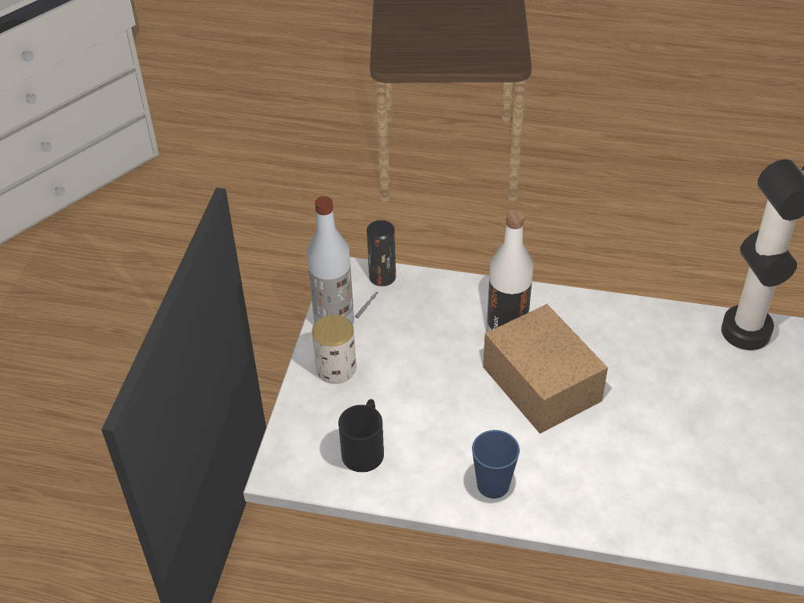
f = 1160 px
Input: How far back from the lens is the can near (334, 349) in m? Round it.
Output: 2.0 meters
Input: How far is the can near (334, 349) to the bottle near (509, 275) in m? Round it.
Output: 0.3 meters
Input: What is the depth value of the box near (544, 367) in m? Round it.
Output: 2.0 meters
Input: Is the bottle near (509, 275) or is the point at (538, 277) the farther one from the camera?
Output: the point at (538, 277)
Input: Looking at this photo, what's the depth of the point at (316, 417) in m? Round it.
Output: 2.0 meters
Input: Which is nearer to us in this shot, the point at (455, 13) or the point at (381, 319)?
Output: the point at (381, 319)
